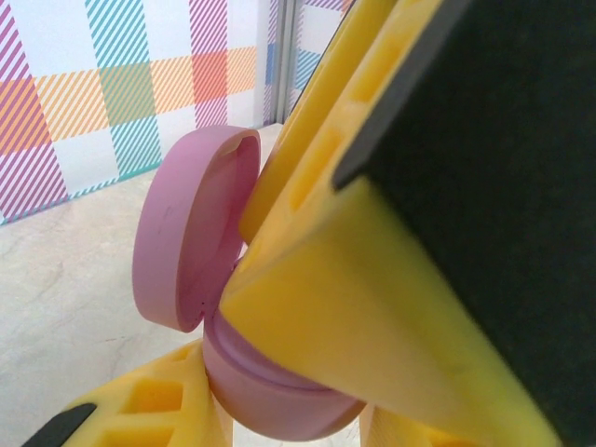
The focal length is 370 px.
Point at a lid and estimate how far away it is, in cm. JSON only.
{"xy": [214, 158], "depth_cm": 6.4}
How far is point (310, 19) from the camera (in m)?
0.771
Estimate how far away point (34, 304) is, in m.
0.381
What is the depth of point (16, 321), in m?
0.362
